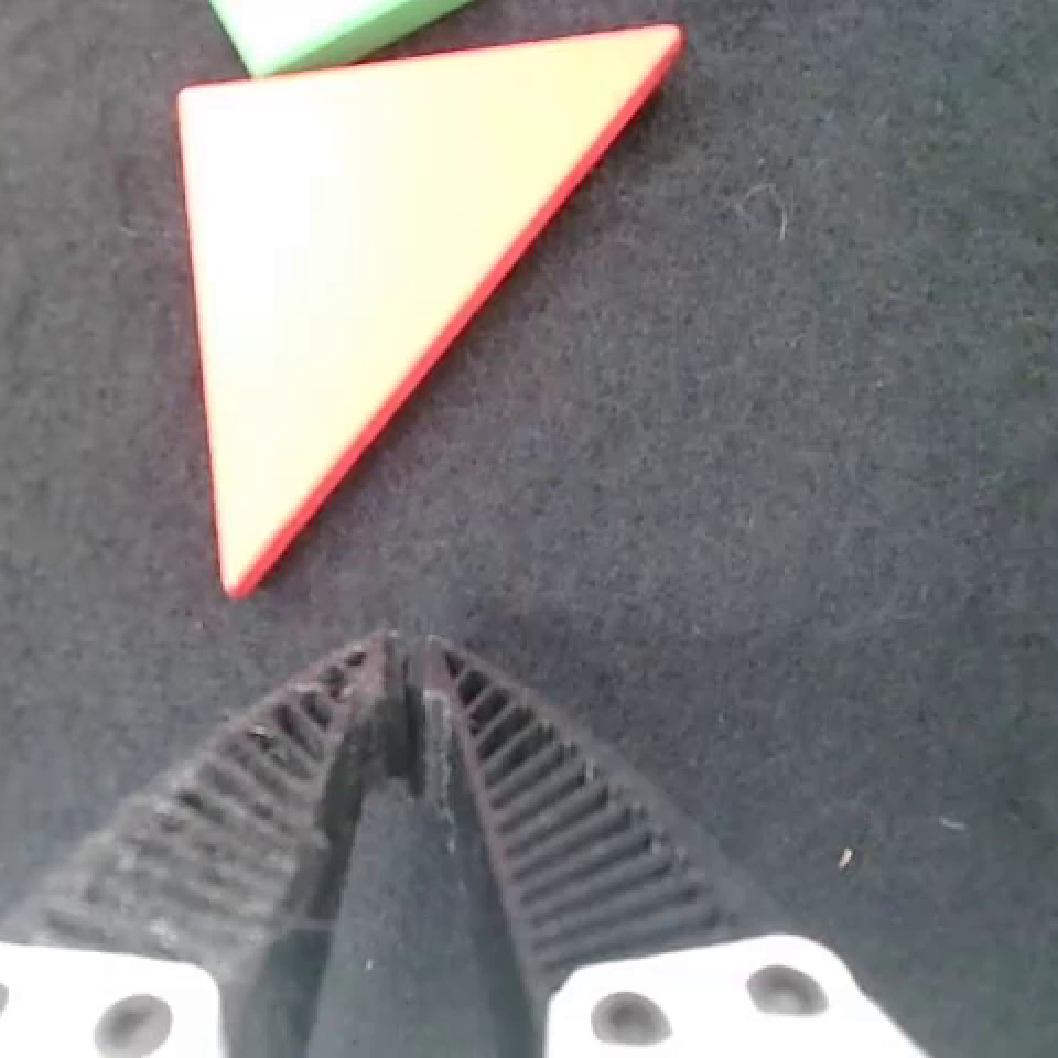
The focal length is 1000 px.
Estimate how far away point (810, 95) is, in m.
0.14
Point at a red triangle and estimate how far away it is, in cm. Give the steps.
Pixel: (355, 265)
Edge pixels: (181, 91), (468, 322)
Size in the image = sqrt((468 - 181)^2 + (322 - 91)^2) = 368 px
Real size ≈ 4.9 cm
Distance from the camera = focal length * real size / size in the image = 1000 * 4.9 / 368 = 13.3 cm
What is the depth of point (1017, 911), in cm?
13.5
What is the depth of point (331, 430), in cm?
13.1
